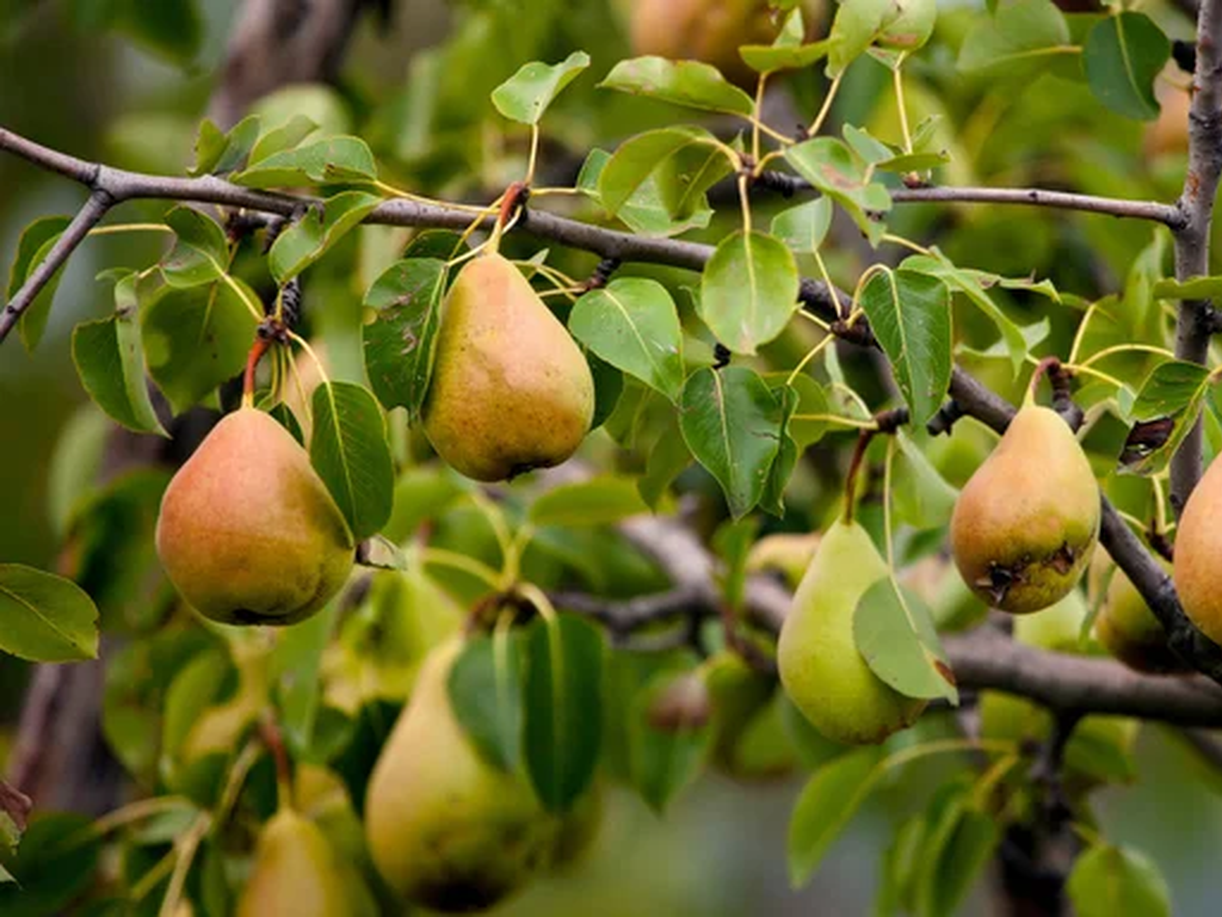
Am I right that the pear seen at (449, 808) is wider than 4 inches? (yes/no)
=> No.
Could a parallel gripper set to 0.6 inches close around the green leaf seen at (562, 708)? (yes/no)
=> No.
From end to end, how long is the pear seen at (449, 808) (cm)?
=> 9.1 centimeters.
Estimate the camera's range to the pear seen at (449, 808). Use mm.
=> 991 millimeters.
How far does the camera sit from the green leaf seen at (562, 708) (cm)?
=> 102.3 centimeters.
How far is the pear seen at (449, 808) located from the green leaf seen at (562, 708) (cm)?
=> 6.0 centimeters.
